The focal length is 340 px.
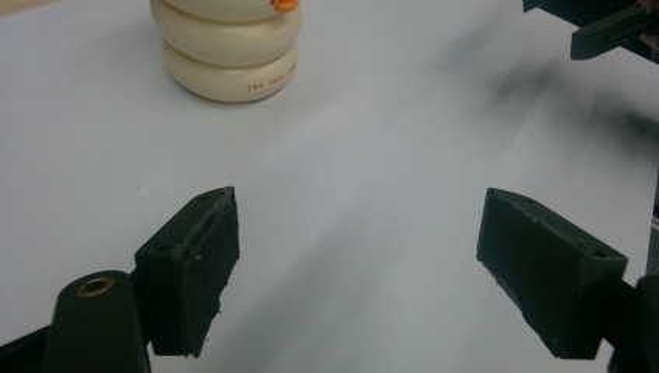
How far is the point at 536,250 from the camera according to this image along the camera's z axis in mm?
77

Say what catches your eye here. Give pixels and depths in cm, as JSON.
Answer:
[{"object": "holder", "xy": [230, 47], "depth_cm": 21.4}]

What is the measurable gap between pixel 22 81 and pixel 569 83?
0.495m

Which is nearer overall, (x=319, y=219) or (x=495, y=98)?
(x=319, y=219)

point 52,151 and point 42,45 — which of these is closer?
point 52,151

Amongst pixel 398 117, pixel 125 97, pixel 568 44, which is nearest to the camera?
pixel 125 97

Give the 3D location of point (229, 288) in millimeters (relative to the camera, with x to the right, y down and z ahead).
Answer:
(-55, 55, 184)

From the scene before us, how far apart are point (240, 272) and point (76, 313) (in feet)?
0.447

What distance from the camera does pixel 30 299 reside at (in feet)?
0.537

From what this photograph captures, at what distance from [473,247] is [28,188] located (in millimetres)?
276

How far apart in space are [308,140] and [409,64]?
14.9 centimetres

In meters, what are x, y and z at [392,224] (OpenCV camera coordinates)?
(0.042, 0.025, 0.226)

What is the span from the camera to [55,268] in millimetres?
173

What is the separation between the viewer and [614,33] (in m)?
0.233

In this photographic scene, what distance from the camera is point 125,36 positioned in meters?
0.280

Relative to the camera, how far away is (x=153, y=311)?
6.7cm

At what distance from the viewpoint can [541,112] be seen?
327 mm

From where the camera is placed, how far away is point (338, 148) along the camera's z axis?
9.97 inches
